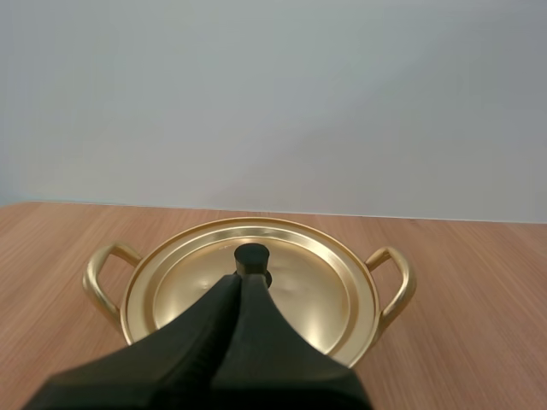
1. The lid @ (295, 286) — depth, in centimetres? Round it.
Around 23 centimetres.
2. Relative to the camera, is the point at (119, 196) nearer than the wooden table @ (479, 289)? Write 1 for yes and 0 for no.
0
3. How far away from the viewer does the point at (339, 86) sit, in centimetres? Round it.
Estimated at 37 centimetres.
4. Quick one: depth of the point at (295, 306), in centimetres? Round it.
Around 21 centimetres.
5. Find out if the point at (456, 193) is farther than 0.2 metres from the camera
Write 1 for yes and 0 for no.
1
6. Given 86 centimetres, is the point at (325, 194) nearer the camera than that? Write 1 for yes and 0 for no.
1
